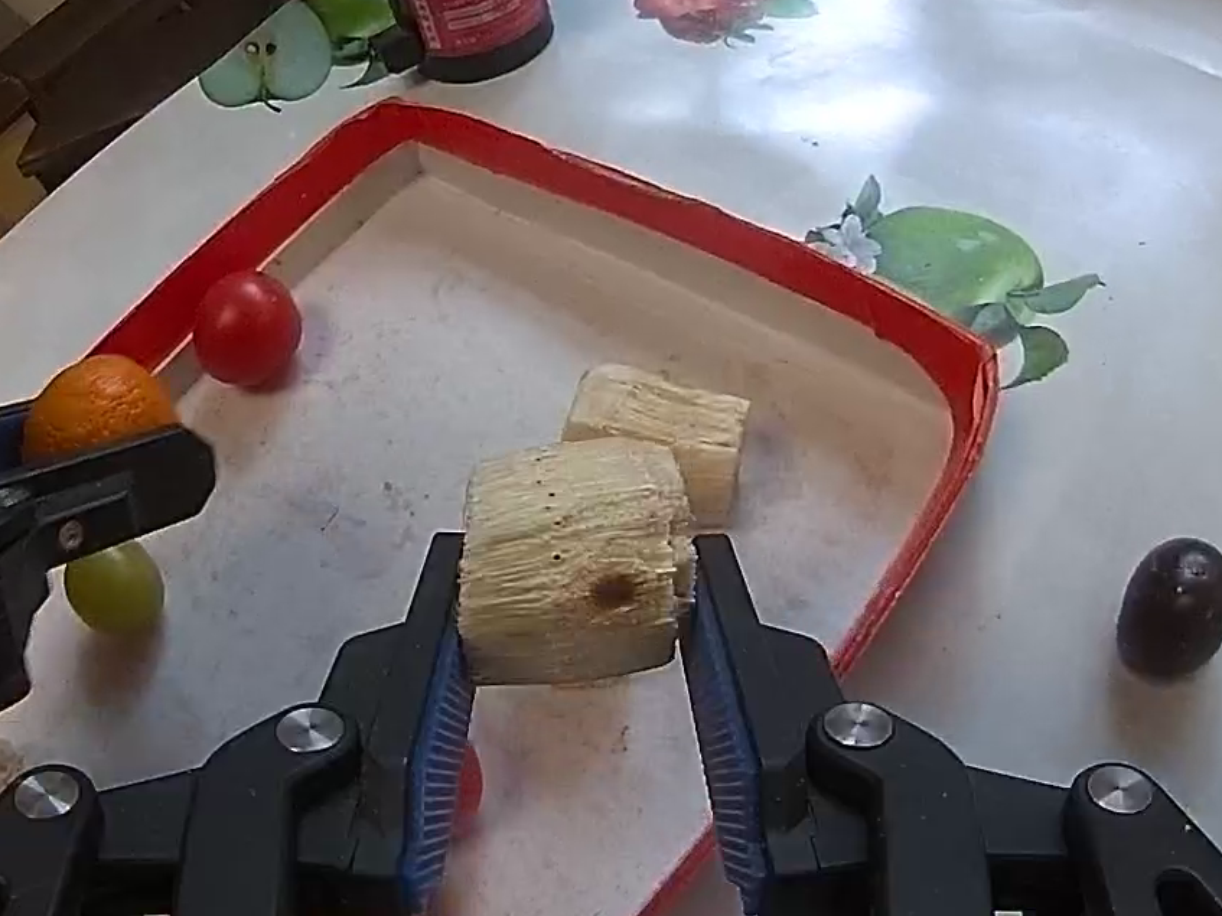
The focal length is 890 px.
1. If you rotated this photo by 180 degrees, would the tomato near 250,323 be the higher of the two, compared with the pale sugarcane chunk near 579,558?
no
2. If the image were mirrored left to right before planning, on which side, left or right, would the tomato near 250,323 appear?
right
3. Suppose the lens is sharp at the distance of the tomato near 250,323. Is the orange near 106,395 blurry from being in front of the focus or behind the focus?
in front of the focus
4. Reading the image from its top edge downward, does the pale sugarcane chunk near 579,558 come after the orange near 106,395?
yes
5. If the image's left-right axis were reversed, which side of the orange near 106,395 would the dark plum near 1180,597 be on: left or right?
left
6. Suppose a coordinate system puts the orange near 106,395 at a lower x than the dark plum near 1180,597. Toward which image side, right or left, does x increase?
right
